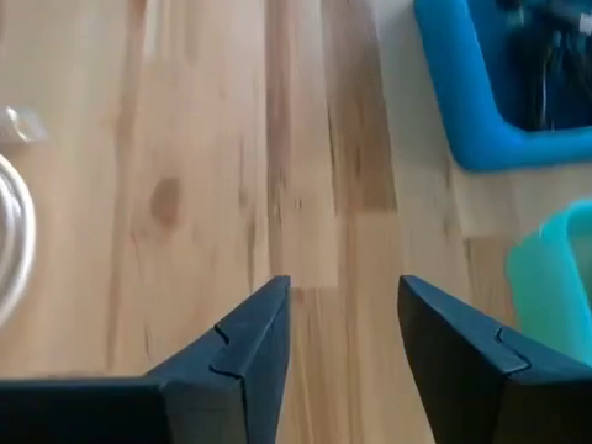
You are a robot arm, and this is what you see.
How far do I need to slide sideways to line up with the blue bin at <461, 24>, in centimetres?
8.3 centimeters right
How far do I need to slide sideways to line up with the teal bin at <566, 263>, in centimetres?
12.3 centimeters right
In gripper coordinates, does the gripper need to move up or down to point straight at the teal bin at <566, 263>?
down
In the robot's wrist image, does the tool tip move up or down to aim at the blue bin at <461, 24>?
up
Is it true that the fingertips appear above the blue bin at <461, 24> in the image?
no
